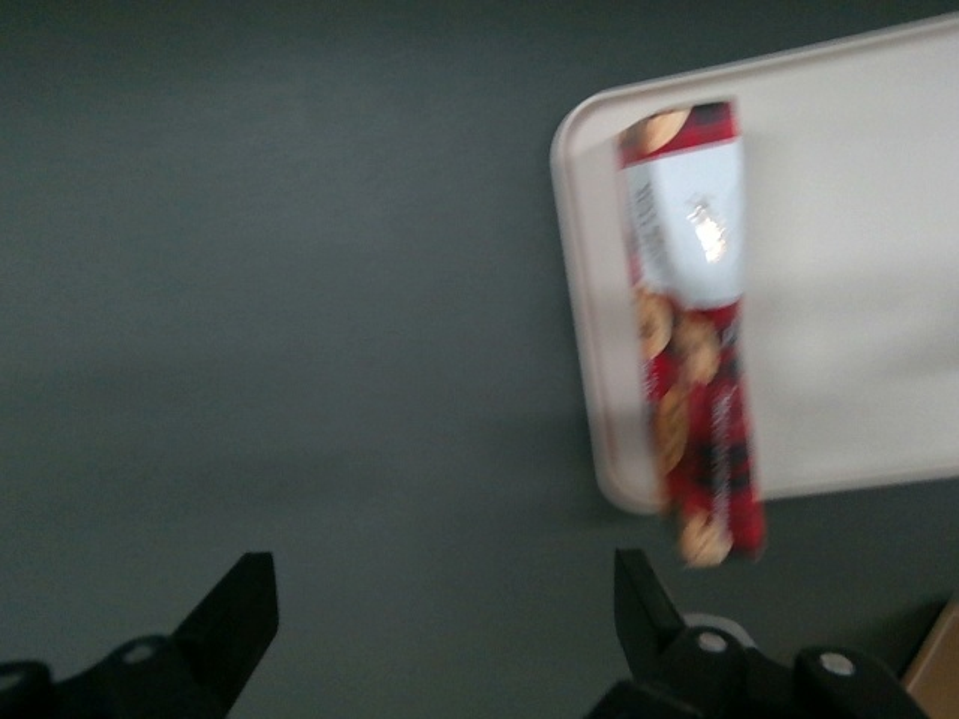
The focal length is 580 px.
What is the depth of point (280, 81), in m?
0.345
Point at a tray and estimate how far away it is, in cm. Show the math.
Position in the image: (860, 300)
Opposite edges: (751, 61), (804, 494)
Size in the image = sqrt((804 - 751)^2 + (494 - 61)^2) = 436 px
Physical size ≈ 27.1 cm
Depth = focal length * physical size / size in the image = 580 * 27.1 / 436 = 36.1 cm
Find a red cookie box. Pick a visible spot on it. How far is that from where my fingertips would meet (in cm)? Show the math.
Where the fingertips would meet: at (440, 553), depth ≈ 16.3 cm
Red cookie box: at (694, 328), depth ≈ 30.0 cm
Ahead = object depth - fingertip depth = 30.0 - 16.3 = 13.7 cm
Right of the fingertips ≈ 12.1 cm
Down from the fingertips ≈ -7.2 cm
Distance = sqrt(ahead^2 + right^2 + down^2) = sqrt(13.7^2 + 12.1^2 + (-7.2)^2) = 19.6 cm
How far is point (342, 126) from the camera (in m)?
0.348
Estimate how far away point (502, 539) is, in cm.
41.3
